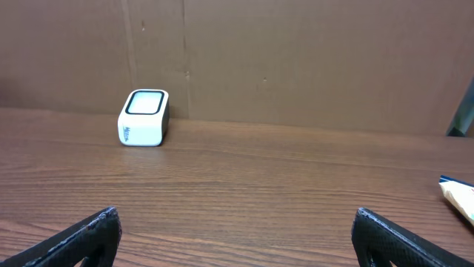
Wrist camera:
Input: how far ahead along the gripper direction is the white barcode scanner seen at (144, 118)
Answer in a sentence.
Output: Counting only the direction the gripper points, the white barcode scanner seen at (144, 118) is ahead of the jaw tips by 383 mm.
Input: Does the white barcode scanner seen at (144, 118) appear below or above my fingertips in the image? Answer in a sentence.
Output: The white barcode scanner seen at (144, 118) appears above the fingertips in the image.
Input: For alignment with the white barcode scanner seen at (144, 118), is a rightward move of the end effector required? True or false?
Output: False
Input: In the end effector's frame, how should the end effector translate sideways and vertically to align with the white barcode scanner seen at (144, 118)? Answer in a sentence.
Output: The sideways and vertical offset from the gripper's axis to the white barcode scanner seen at (144, 118) is 187 mm left and 105 mm down.
